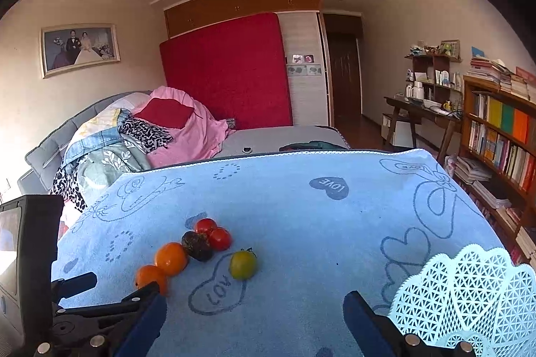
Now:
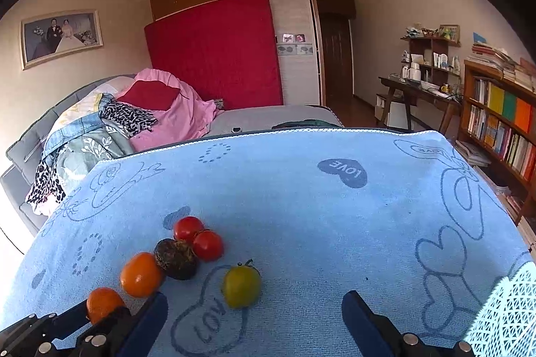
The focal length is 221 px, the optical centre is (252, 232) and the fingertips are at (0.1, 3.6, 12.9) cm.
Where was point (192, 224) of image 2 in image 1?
[209, 224]
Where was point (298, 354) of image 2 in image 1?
[282, 314]
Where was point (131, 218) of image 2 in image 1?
[158, 220]
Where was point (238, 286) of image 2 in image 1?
[241, 264]
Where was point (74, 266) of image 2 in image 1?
[107, 255]
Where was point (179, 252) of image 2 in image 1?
[201, 240]
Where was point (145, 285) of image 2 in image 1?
[174, 264]
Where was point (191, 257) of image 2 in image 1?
[209, 245]
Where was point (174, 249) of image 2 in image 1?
[198, 237]
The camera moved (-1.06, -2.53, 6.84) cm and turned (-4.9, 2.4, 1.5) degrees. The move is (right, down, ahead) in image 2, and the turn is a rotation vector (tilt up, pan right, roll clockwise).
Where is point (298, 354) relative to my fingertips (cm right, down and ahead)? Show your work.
Match in image 1: (282, 314)
Lens distortion: too large to triangulate
Depth: about 12.9 cm
Right of the camera: about 3.0 cm
Down from the camera: about 8.1 cm
From the fingertips = (right, down, depth) - fingertips = (3.0, 8.1, 12.9) - (0.1, 3.6, 12.9) = (2.9, 4.5, 0.0) cm
Between the fingers? no
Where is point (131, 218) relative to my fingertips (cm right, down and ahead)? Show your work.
Match in image 1: (158, 220)
Lens distortion: too large to triangulate
Depth: about 24.8 cm
Right of the camera: about -15.3 cm
Down from the camera: about -1.8 cm
From the fingertips = (right, down, depth) - fingertips = (-15.3, -1.8, 24.8) - (0.1, 3.6, 12.9) = (-15.4, -5.4, 11.9) cm
Between the fingers? no
